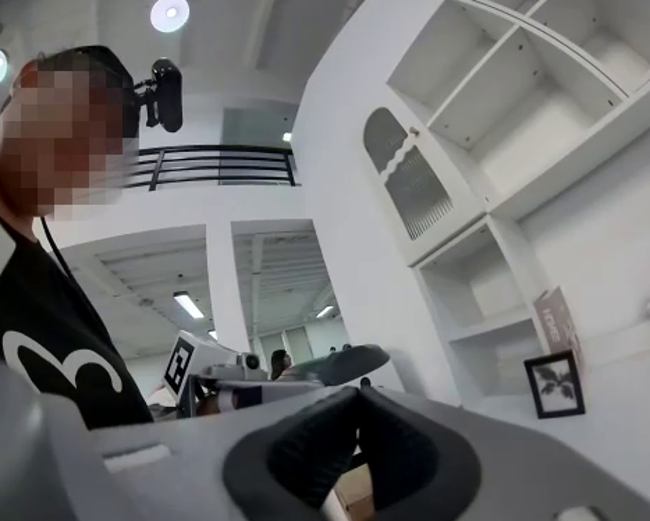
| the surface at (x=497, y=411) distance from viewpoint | 0.36 metres |
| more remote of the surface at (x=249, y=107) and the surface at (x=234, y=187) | The surface at (x=249, y=107) |
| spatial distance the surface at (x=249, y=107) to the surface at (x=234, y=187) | 2.22 metres |
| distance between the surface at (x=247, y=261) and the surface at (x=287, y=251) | 0.56 metres |
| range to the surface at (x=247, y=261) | 2.74 metres |
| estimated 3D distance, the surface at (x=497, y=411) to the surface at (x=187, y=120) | 4.51 metres |
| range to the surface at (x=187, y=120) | 2.84 metres |
